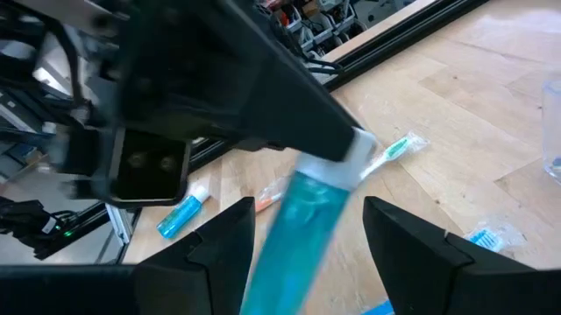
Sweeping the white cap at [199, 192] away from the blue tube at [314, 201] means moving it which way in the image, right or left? left
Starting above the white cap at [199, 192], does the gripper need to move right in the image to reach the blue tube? yes
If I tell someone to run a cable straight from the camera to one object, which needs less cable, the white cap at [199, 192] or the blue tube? the blue tube
